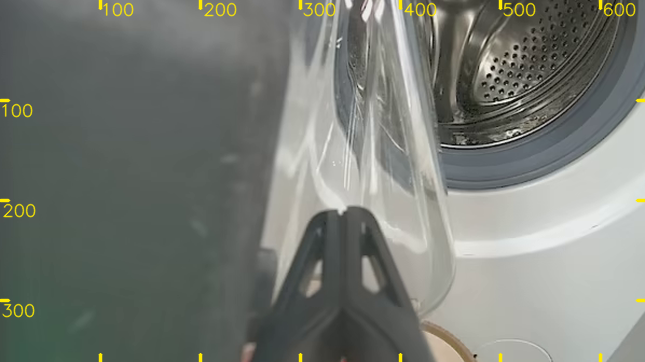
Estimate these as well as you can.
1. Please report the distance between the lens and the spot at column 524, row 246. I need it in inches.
I'd say 22.8 in.
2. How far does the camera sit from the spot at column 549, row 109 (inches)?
About 21.4 in.
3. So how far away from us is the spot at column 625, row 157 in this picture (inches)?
Roughly 20.4 in from the viewpoint.
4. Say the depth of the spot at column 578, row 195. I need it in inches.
Close to 21.6 in.
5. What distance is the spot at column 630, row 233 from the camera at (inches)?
About 21.4 in from the camera.
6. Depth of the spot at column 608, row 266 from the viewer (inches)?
Close to 22.4 in.
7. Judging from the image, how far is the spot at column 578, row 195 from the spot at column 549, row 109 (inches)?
3.7 in or so.
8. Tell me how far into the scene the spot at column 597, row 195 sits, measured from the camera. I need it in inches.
I'd say 21.4 in.
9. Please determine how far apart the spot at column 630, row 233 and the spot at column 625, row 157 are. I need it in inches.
Around 3.2 in, point to point.
